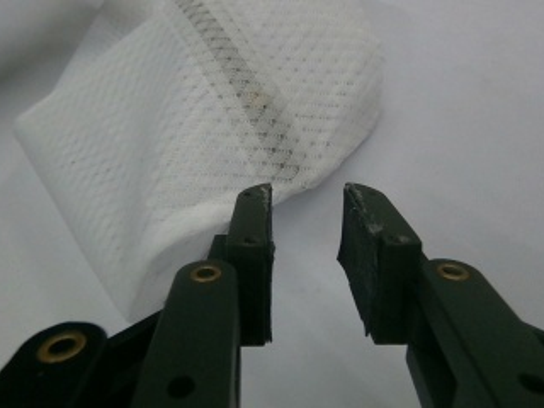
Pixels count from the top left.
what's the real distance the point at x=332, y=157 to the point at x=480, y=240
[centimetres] 7.5 cm.
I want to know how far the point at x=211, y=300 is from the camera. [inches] 2.5 in.
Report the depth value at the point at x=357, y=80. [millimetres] 181 mm.
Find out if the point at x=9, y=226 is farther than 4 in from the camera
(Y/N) Y.
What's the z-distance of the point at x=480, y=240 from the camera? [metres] 0.153 m.
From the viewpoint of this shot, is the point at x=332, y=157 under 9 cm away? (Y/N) N.
